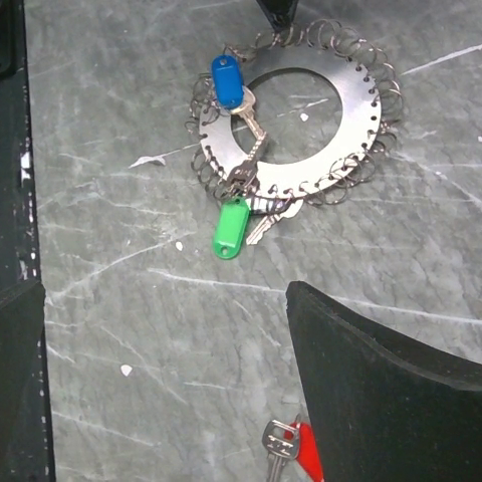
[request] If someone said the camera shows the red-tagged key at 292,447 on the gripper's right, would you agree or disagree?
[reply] Agree
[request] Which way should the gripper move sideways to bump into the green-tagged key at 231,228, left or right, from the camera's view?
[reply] Right
